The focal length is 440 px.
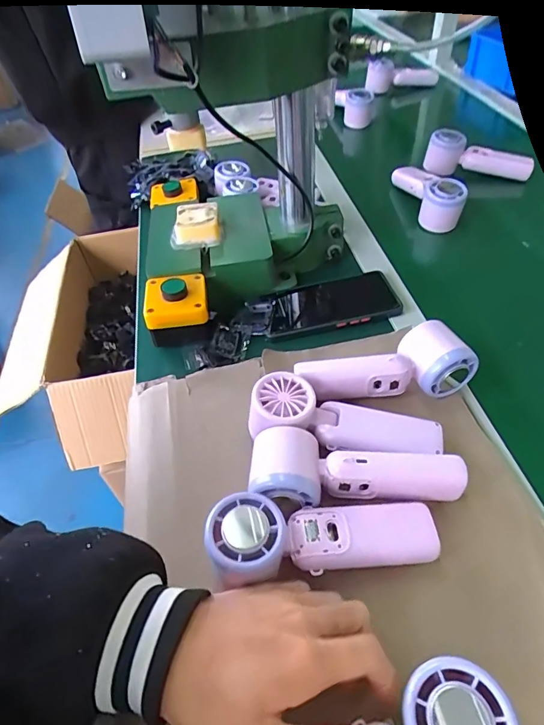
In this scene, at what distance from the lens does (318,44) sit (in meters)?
0.41

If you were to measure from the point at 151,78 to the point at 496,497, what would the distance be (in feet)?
1.41

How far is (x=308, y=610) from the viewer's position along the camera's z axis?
0.27 metres

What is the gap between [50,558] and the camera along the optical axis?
25.4 cm

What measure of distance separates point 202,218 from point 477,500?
0.42 m

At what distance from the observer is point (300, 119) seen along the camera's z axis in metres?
0.47

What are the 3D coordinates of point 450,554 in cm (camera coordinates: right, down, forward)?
(13.0, 14.0, 32.3)

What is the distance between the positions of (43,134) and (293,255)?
2405mm

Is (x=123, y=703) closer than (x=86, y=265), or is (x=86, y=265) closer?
(x=123, y=703)

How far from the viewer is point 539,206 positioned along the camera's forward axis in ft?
2.32

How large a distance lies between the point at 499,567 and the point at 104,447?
618 millimetres

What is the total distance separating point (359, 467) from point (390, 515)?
0.134 ft

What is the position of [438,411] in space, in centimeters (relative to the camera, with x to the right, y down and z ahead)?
(15.6, 4.6, 41.7)

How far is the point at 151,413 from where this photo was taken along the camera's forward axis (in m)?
0.45

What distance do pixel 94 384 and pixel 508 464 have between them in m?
0.61

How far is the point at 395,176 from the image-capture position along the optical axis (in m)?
0.70

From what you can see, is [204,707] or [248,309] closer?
[204,707]

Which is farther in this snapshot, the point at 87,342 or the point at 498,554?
the point at 87,342

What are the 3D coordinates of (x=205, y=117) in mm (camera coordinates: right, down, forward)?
(-118, -432, 781)

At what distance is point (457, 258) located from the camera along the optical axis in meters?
0.65

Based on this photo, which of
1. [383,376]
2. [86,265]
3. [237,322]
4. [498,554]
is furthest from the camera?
[86,265]

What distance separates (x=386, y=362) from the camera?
40.0cm

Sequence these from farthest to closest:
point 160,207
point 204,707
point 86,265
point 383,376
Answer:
point 86,265, point 160,207, point 383,376, point 204,707
